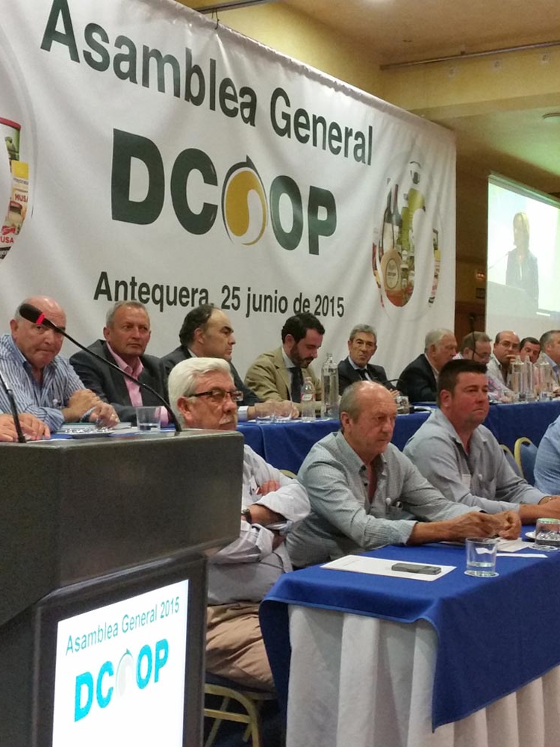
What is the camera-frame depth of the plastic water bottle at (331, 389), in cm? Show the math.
Edges: (329, 352), (332, 419)
Real span across the view ≈ 35.5 cm
Span in pixels = √((332 − 329)² + (419 − 352)²) = 67 px
Focal length ≈ 990 px
Depth = focal length × real span ÷ span in pixels = 990 × 35.5 ÷ 67 = 524.6 cm
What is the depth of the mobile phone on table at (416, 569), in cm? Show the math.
Edges: (391, 566), (441, 571)
Real span across the view ≈ 11.2 cm
Span in pixels = √((441 − 391)² + (571 − 566)²) = 50 px
Depth = focal length × real span ÷ span in pixels = 990 × 11.2 ÷ 50 = 221.8 cm
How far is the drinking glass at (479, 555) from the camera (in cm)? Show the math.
Edges: (481, 538), (481, 577)
Real span across the view ≈ 8.8 cm
Span in pixels = 577 − 538 = 39 px
Depth = focal length × real span ÷ span in pixels = 990 × 8.8 ÷ 39 = 223.4 cm
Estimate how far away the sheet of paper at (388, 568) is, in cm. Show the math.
Edges: (330, 561), (447, 574)
Real span across the view ≈ 26.8 cm
Span in pixels = √((447 − 330)² + (574 − 561)²) = 118 px
Depth = focal length × real span ÷ span in pixels = 990 × 26.8 ÷ 118 = 224.8 cm
